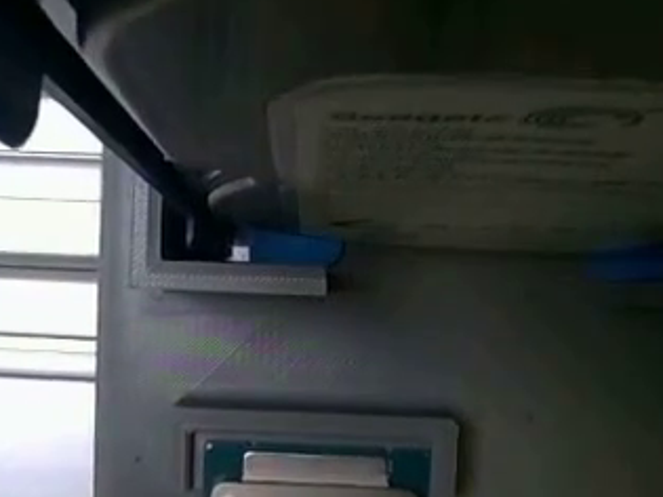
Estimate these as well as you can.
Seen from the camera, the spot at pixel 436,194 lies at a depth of 0.100 m.
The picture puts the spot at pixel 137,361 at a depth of 0.169 m.
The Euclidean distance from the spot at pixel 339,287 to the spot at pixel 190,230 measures 0.039 m.
